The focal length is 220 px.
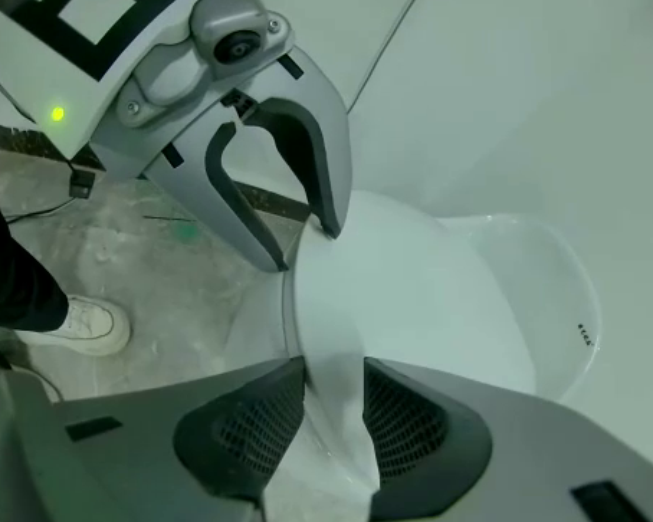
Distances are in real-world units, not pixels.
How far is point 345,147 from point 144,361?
1.659 ft

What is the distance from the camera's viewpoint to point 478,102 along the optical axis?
478mm

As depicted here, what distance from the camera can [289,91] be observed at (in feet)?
0.272

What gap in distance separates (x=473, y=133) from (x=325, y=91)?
778mm

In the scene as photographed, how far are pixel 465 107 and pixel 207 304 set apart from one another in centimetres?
88.6

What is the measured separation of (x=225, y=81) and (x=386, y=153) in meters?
0.651

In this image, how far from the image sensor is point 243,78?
0.231 feet

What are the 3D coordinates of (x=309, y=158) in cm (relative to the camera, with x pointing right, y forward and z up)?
(-1.0, 11.4, 5.7)

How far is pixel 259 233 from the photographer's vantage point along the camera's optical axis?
0.116 metres

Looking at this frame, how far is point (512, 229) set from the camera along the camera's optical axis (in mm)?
377

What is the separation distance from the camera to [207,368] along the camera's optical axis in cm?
40.8

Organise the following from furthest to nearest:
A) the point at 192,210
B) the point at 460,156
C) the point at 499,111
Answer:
the point at 460,156 > the point at 499,111 > the point at 192,210

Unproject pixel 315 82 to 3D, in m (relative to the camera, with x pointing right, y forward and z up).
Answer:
(-0.006, 0.085, 0.084)

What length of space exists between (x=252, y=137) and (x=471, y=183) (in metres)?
0.831

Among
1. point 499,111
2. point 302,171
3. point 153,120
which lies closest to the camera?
point 153,120

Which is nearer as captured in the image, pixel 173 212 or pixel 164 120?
pixel 164 120

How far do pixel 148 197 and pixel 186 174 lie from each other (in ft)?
1.904

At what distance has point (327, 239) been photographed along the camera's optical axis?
0.472 ft

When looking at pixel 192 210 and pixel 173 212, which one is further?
pixel 173 212

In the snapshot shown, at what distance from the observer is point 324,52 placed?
358 millimetres

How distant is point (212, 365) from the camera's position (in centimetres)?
41.5

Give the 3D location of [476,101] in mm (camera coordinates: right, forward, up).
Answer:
(448, 474, 479)

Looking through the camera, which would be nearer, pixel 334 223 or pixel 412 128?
pixel 334 223
